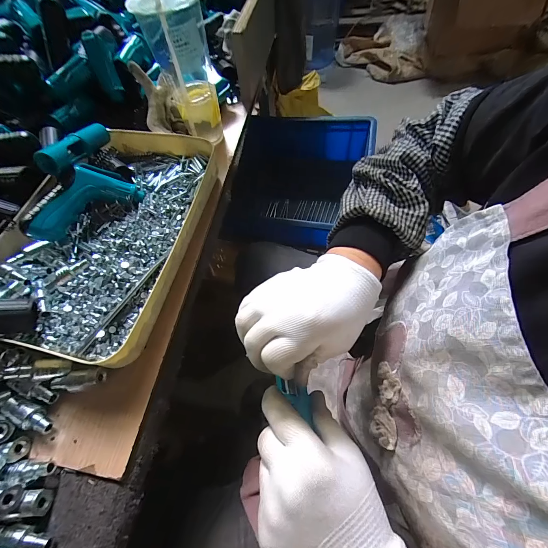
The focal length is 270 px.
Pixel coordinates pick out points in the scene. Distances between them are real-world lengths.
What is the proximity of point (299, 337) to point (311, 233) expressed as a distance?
55.2 centimetres

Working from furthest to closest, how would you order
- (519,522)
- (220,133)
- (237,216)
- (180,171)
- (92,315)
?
(237,216)
(220,133)
(180,171)
(92,315)
(519,522)

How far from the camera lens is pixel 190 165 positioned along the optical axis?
0.40 m

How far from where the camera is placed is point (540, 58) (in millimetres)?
1370

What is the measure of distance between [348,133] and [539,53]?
153.6cm

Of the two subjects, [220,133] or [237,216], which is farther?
[237,216]

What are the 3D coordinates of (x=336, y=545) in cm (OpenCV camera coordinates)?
(3.9, 17.1, 16.9)

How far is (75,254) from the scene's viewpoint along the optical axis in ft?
1.13

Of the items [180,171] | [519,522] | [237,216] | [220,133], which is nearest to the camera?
[519,522]

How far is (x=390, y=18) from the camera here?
1.61 m

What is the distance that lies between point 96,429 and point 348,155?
31.13 inches

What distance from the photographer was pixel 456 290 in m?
0.19

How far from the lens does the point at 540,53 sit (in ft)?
4.46

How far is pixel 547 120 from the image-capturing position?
184mm

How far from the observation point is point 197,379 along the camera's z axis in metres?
0.80

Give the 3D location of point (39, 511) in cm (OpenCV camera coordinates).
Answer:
(-20.1, 20.3, 23.0)

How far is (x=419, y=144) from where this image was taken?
0.949 ft

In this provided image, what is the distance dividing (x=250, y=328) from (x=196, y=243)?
0.21 m

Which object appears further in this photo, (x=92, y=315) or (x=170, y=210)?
(x=170, y=210)

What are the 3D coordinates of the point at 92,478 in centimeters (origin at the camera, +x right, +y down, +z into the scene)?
(-16.7, 18.8, 24.8)

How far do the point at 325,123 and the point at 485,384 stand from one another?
668mm

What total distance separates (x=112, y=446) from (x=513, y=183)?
0.40m

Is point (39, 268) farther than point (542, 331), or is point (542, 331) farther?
point (39, 268)
